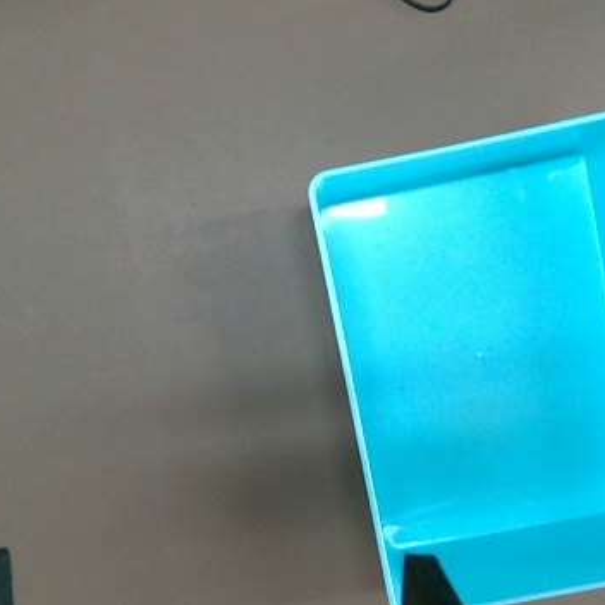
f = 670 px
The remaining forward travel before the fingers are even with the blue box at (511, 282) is 15.1 in.
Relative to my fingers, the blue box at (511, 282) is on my right.
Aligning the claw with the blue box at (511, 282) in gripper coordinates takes 8.7 in to the right and 2.1 in up.
